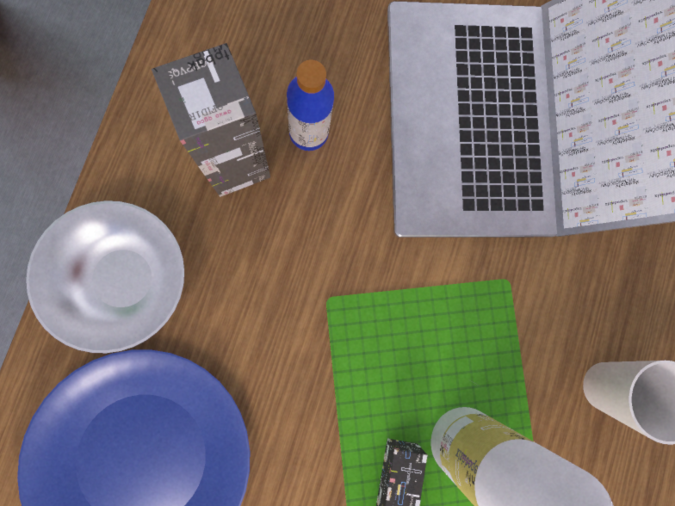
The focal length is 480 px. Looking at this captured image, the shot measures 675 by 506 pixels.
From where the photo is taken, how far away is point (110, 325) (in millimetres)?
585

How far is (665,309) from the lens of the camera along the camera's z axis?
0.656 metres

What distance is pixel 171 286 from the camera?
589 millimetres

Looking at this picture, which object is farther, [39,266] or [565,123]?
[565,123]

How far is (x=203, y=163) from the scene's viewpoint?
0.491m

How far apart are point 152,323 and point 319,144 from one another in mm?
306

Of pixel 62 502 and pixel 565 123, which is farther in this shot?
pixel 565 123

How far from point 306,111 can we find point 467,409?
411 mm

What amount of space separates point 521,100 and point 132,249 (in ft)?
1.822

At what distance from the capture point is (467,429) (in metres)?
0.532

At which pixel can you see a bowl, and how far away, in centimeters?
(105, 276), 60.1 centimeters

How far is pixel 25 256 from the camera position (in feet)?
4.737

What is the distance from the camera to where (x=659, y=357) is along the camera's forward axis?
0.648m

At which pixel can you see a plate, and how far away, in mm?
[135,440], 581 mm

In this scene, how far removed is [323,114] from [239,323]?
0.278 metres

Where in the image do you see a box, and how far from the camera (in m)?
[214, 118], 0.423 m

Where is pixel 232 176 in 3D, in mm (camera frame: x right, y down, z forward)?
(-124, -91, 570)

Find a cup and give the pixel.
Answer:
(647, 396)

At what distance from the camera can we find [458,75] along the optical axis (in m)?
0.660

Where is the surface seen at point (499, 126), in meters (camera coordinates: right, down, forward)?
(0.222, -0.174, 0.656)
